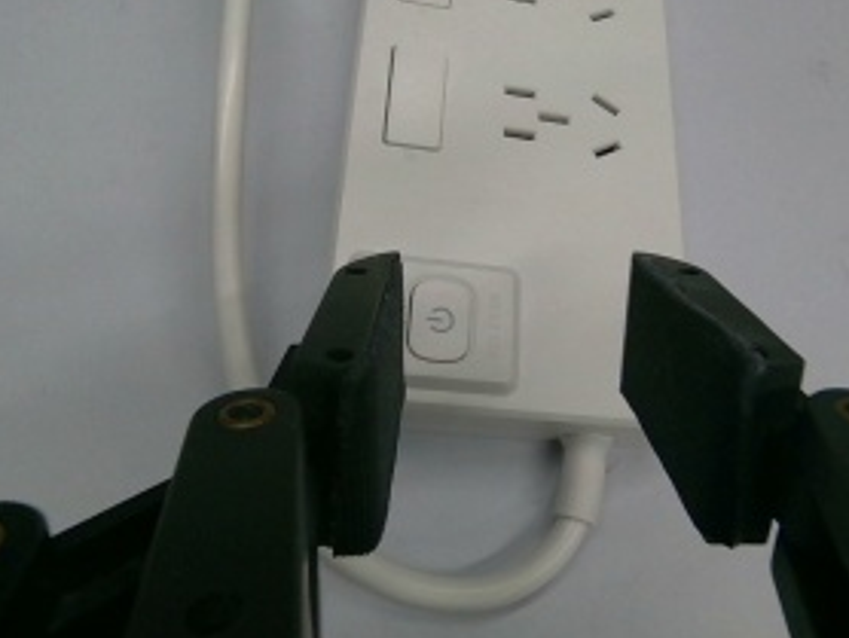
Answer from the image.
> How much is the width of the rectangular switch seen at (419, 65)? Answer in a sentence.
It's about 0.5 in across.
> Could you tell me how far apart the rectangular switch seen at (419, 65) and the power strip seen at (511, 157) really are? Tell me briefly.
Just about 1.3 in.
